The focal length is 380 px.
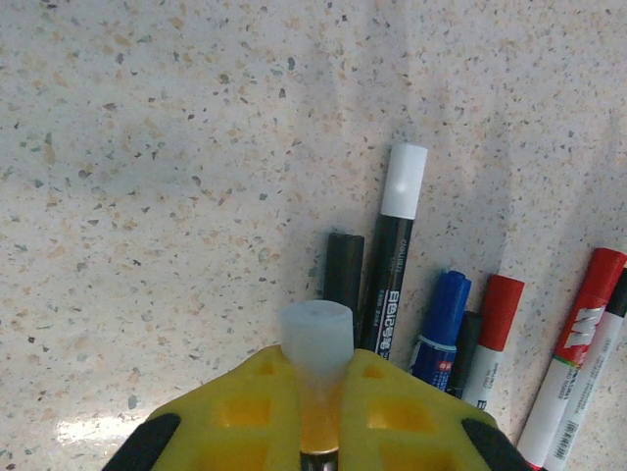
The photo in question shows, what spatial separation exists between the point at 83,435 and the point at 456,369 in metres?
0.164

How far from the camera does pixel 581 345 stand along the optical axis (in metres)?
0.229

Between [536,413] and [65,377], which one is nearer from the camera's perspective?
[65,377]

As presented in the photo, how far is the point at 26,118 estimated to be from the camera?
4.58 inches

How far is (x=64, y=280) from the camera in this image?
127 millimetres

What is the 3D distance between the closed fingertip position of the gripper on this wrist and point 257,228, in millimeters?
73

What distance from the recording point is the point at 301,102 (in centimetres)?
15.0

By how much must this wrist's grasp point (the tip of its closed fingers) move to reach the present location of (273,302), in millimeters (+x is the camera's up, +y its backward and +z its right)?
(6, -66, -18)

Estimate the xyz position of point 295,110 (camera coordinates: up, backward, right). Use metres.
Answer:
(0.049, -0.149, -0.007)

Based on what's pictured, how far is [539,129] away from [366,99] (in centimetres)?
10.8

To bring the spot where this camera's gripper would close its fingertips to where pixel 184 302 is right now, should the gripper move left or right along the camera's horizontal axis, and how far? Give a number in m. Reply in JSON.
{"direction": "left", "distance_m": 0.050}

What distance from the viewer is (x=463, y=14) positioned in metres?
0.173

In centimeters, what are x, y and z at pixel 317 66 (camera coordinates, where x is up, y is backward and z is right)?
(6.6, -15.0, 0.2)

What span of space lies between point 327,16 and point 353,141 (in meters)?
0.049

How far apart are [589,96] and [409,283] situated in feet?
0.505

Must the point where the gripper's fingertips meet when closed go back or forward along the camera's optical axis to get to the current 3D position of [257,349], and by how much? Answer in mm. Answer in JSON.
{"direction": "forward", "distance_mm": 67}

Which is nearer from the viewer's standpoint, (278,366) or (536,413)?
(278,366)

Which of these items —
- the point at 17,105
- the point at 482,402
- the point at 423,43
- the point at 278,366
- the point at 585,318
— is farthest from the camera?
the point at 585,318

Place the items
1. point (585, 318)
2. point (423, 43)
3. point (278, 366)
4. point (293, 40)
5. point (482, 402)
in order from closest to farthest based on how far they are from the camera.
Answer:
1. point (278, 366)
2. point (293, 40)
3. point (423, 43)
4. point (482, 402)
5. point (585, 318)

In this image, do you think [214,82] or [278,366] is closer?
[278,366]

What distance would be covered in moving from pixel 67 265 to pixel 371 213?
11.9 cm

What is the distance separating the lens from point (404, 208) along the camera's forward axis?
16.0 cm

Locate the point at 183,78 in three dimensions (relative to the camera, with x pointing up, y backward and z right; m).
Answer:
(0.054, -0.132, -0.045)

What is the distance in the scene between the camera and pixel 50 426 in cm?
13.3

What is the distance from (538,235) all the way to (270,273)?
160 millimetres

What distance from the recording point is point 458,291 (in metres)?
0.179

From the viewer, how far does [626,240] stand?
25.4 cm
